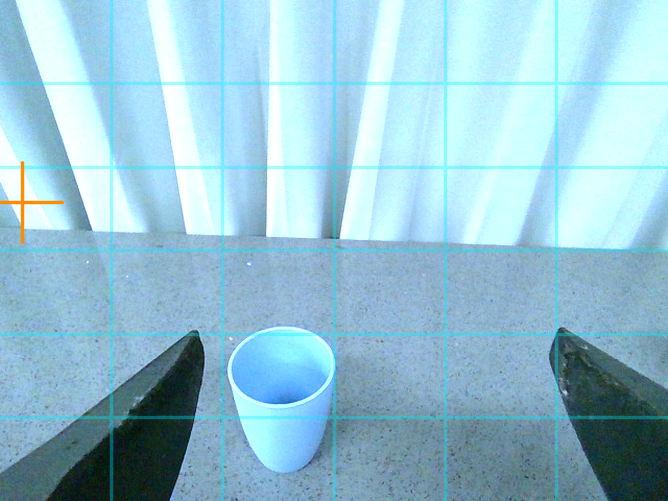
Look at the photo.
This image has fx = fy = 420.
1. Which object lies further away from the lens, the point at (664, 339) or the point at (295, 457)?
The point at (664, 339).
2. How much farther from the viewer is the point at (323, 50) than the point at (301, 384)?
15.7 cm.
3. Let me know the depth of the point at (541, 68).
51.7 cm.
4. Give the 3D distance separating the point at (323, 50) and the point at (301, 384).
40.2 cm.
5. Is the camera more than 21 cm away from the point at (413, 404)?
Yep.
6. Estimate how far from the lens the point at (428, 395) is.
41.5 cm.
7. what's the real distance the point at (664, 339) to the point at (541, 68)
36.2 cm.
